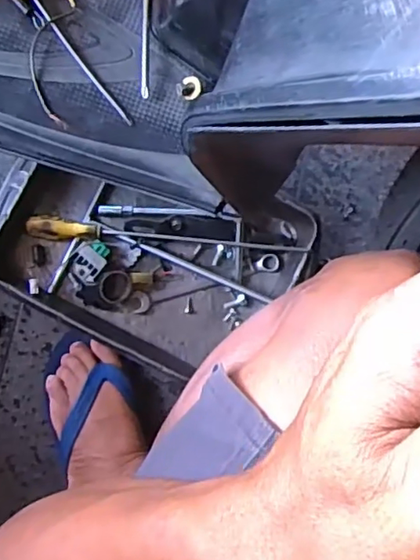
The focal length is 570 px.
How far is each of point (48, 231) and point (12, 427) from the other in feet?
0.781

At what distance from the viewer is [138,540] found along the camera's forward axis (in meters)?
0.238

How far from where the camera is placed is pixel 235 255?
2.286 feet

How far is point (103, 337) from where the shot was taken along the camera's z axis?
64.6 cm

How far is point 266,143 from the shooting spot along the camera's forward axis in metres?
0.369

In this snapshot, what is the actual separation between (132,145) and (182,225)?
237 mm

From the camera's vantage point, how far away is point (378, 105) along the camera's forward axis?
0.202 meters

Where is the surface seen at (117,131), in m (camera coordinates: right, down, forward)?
(-0.074, -0.118, 0.442)

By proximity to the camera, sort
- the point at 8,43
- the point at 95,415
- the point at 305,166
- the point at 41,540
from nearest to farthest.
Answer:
the point at 41,540, the point at 8,43, the point at 95,415, the point at 305,166

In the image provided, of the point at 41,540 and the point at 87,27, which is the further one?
the point at 87,27

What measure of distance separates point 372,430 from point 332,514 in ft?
0.092

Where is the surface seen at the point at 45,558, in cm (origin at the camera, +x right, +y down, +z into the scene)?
(-8.2, 13.5, 28.5)

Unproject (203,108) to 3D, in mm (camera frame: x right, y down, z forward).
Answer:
(-4, -82, 267)

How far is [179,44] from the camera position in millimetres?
451

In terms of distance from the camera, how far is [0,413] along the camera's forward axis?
68.3 cm

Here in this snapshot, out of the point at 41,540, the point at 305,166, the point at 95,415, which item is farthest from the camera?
the point at 305,166

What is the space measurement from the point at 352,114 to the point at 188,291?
19.91 inches

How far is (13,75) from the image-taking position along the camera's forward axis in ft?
1.380

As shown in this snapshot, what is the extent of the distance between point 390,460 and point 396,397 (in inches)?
0.63

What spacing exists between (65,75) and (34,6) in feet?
0.187

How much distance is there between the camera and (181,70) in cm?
45.7
